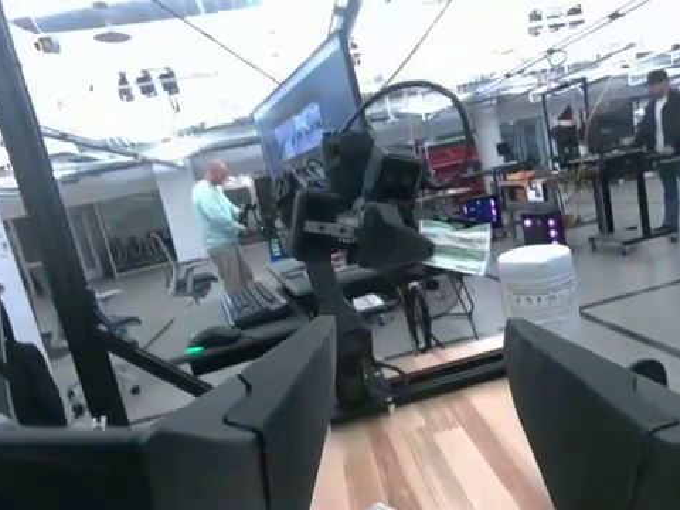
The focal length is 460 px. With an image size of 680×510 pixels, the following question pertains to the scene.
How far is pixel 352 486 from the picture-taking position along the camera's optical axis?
0.573 m

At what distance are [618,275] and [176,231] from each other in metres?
4.006

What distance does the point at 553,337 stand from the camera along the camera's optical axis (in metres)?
0.089

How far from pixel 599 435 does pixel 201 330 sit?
109.7cm

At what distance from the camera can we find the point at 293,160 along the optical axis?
4.365 ft

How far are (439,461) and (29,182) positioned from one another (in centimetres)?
66.2

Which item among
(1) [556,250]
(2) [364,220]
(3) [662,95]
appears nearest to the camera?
(2) [364,220]

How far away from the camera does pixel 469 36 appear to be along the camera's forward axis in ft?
14.318

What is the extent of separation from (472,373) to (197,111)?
4239 millimetres

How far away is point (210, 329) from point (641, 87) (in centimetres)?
485.3

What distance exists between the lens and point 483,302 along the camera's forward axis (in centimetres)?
351.1

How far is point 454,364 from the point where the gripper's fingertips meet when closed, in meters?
0.752

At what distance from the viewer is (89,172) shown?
438.6 cm

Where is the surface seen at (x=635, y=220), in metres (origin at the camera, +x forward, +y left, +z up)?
(4.633, -3.145, 0.370)

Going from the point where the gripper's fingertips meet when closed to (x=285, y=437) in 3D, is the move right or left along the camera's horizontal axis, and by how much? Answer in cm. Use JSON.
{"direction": "left", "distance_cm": 2.8}

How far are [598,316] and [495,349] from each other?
2.703 metres

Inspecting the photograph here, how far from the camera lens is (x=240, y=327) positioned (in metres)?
1.148

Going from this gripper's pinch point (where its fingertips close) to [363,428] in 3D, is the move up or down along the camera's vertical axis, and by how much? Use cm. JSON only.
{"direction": "down", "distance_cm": 24.7}

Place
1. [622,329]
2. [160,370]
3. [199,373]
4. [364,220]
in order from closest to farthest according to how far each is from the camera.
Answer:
1. [364,220]
2. [160,370]
3. [199,373]
4. [622,329]

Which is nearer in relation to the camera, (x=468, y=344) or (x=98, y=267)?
(x=468, y=344)

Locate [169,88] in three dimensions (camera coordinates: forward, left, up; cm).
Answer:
(435.6, 155.5, 152.9)

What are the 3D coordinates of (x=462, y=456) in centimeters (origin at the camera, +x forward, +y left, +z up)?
(57.7, -15.8, -25.9)

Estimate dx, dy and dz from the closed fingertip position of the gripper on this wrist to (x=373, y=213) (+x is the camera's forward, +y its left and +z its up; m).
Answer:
(0.295, -0.010, 0.055)

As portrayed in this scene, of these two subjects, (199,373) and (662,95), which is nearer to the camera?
(199,373)

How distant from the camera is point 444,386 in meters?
0.757

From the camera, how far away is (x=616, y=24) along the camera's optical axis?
4.236m

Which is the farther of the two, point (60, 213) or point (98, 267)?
point (98, 267)
